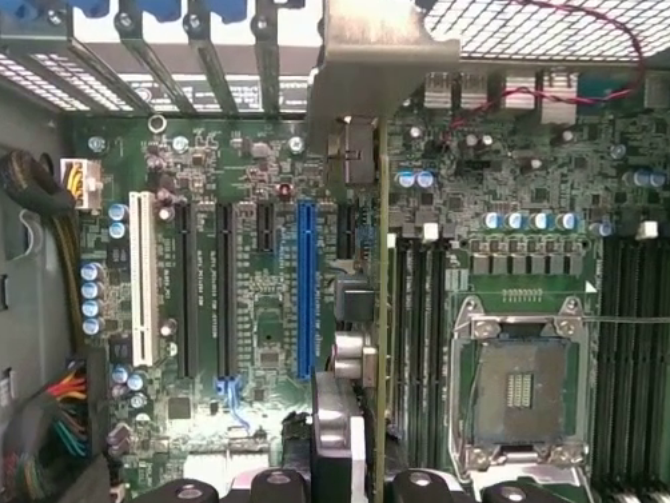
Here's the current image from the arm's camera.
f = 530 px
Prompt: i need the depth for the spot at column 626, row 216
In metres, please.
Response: It's 0.284 metres away.

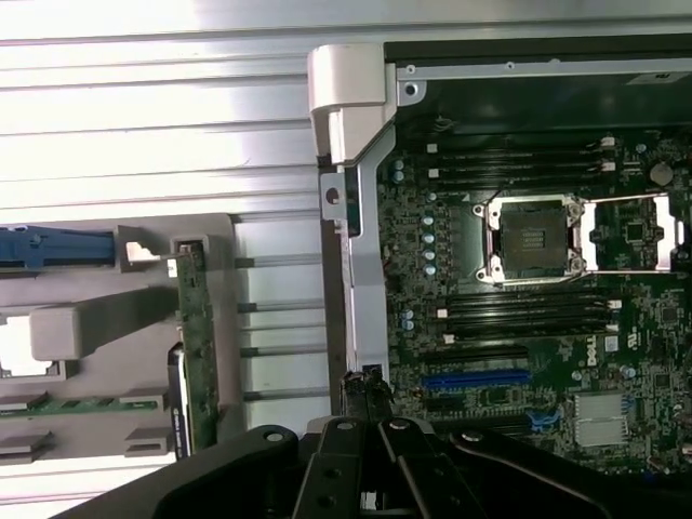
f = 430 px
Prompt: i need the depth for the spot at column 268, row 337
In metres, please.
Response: It's 0.378 metres away.

